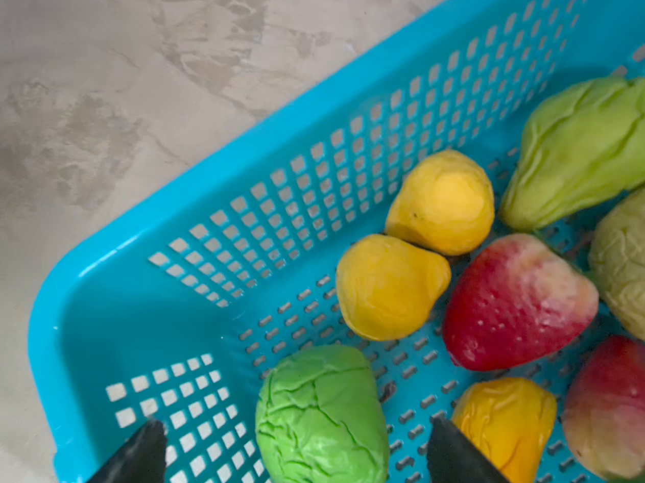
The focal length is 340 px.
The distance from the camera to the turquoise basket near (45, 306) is 12 centimetres.
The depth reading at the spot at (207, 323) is 21 centimetres.
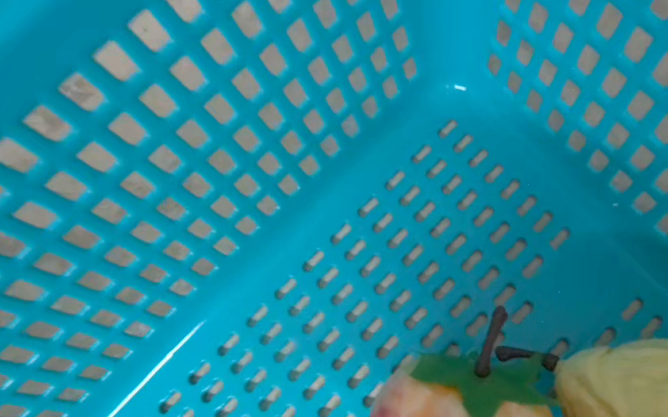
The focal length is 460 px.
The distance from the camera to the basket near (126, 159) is 14 centimetres.
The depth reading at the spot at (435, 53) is 18 centimetres.
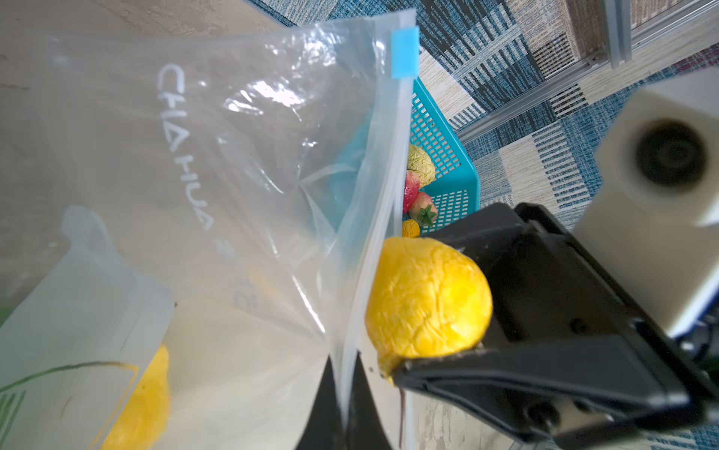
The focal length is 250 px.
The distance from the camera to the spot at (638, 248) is 10 centimetres.
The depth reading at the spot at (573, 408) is 9 centimetres.
